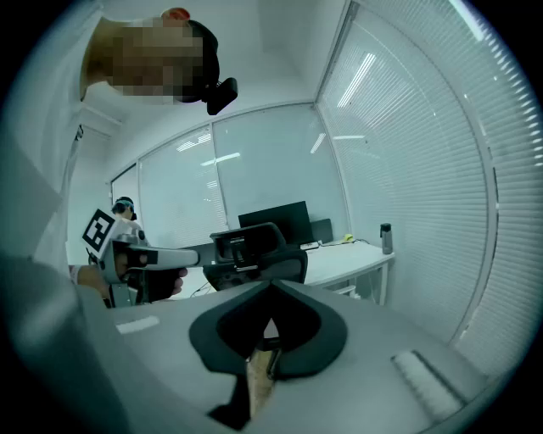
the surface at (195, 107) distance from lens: 1183 millimetres
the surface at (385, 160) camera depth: 636 millimetres
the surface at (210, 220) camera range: 1250 millimetres
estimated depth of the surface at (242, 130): 1208 millimetres
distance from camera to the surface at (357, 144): 856 millimetres
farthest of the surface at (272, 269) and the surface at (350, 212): The surface at (350, 212)
